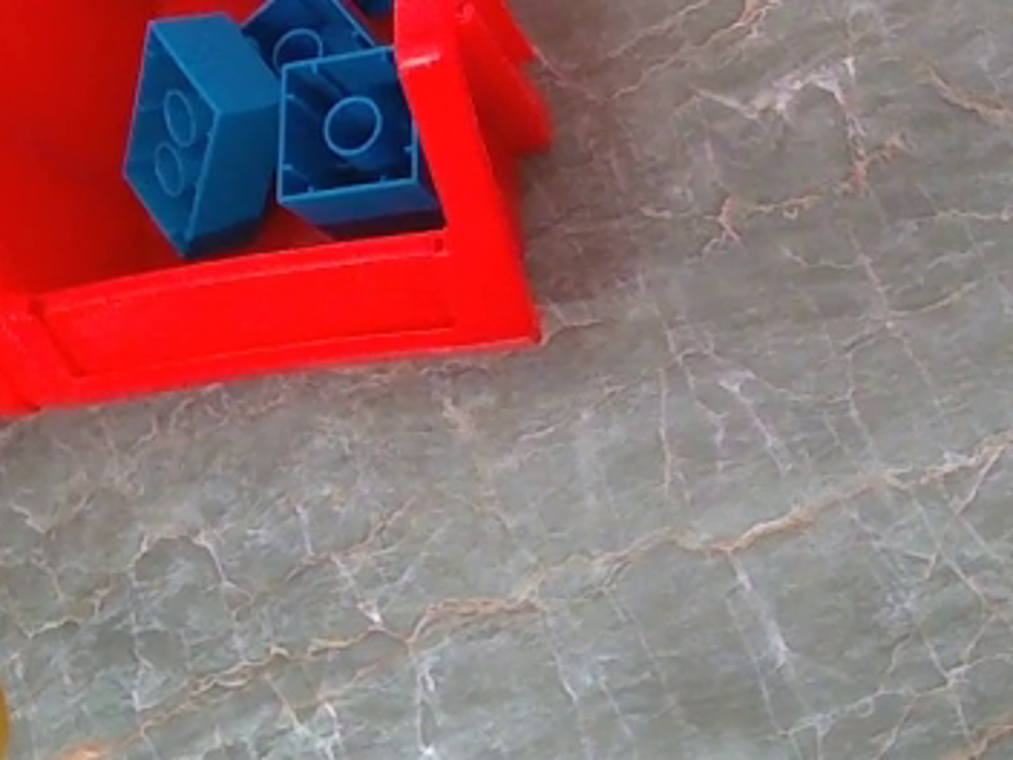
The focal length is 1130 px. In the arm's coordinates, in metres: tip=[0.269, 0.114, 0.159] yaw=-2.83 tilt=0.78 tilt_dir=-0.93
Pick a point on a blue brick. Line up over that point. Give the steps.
Blue brick: pixel (349, 162)
Spot straight below the gripper: (788, 654)
Offset right in the picture ≈ -0.087 m
Offset up in the picture ≈ 0.104 m
Picture right, in the arm's axes = (cos(yaw), sin(yaw)) = (cos(-2.83), sin(-2.83)) = (-0.952, -0.307)
Picture up, in the arm's axes = (-sin(yaw), cos(yaw)) = (0.307, -0.952)
Move = offset right * picture right + offset up * picture up = -0.087 * (-0.952, -0.307) + 0.104 * (0.307, -0.952) = (0.115, -0.072) m
New position = tip + move = (0.269, 0.114) + (0.115, -0.072) = (0.384, 0.042) m
Length of the move = sqrt(0.115^2 + (-0.072)^2) = 0.136 m
Lined up before the move (within 0.02 m)? 0.136 >= 0.02, so no
